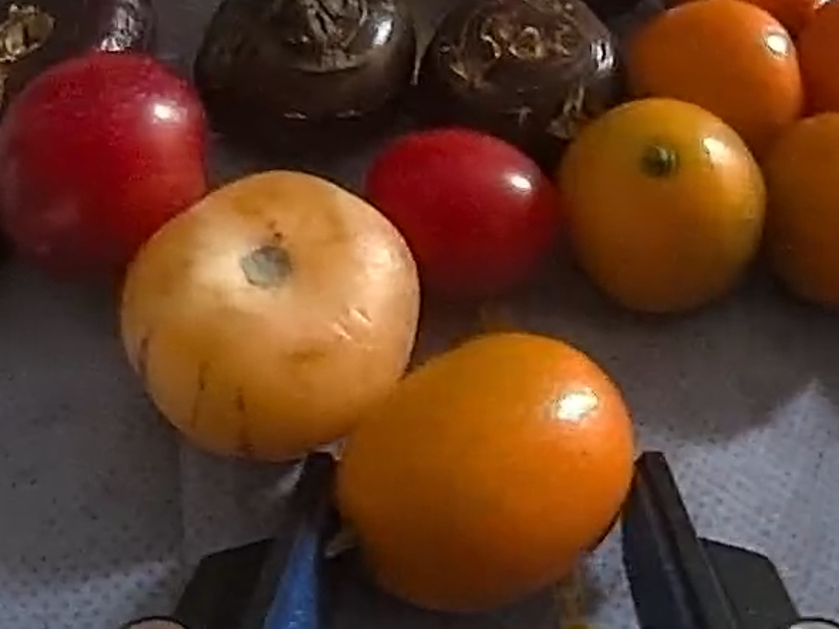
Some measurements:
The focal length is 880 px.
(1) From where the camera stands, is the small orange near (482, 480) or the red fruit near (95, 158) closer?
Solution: small orange
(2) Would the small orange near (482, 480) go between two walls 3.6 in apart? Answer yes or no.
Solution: Yes.
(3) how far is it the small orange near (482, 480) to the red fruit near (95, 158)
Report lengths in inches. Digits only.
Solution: 2.9
